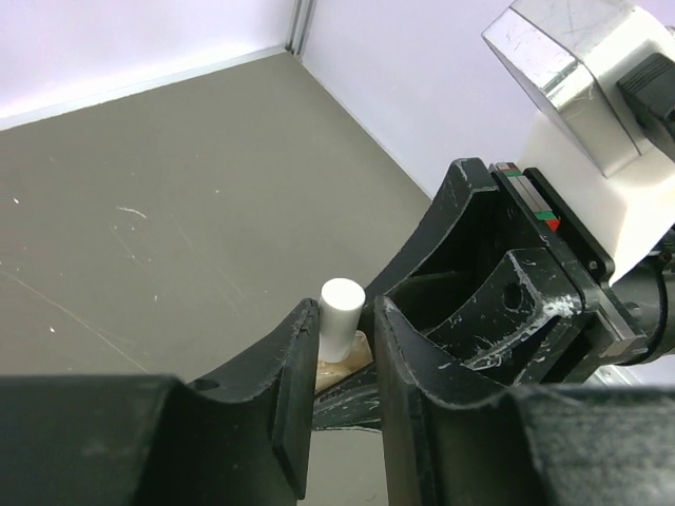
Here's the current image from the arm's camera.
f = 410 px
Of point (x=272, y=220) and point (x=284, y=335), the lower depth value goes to point (x=284, y=335).
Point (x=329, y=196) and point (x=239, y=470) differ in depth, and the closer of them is point (x=239, y=470).
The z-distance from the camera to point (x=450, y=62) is 25.5 in.
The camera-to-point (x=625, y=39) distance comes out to 3.2 in.
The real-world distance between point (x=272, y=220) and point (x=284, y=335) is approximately 21.0 in.
